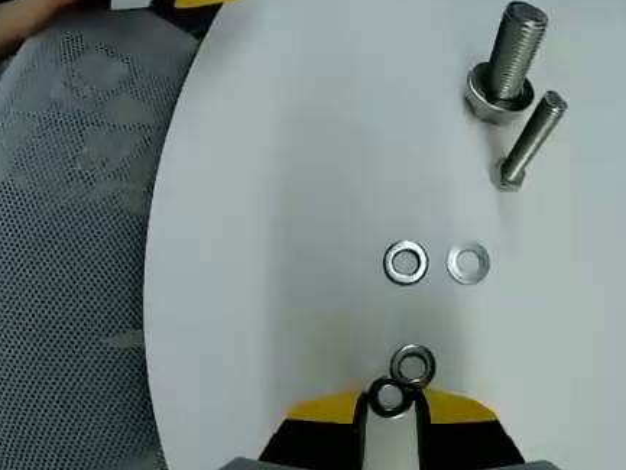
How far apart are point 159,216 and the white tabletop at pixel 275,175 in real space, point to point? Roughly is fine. Around 8 centimetres.
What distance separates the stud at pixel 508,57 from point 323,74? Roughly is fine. Around 11 centimetres.
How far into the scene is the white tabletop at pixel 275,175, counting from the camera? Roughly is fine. Around 16 centimetres.
